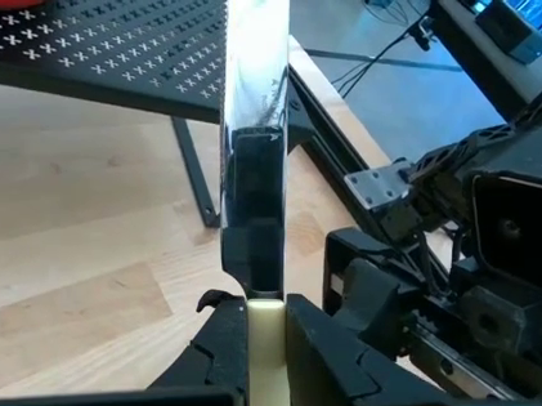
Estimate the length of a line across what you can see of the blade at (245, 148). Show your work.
True span: about 1.5 cm
Edges: (221, 148), (286, 149)
Apparent span = sqrt((286 - 221)^2 + (149 - 148)^2) = 65 px
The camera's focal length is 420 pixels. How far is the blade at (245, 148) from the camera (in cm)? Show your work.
Depth = focal length * true span / apparent span = 420 * 1.5 / 65 = 9.7 cm
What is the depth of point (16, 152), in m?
0.328
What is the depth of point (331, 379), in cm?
6.5
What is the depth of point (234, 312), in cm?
9.3
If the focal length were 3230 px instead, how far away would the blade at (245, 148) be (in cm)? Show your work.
Depth = focal length * true span / apparent span = 3230 * 1.5 / 65 = 74.5 cm
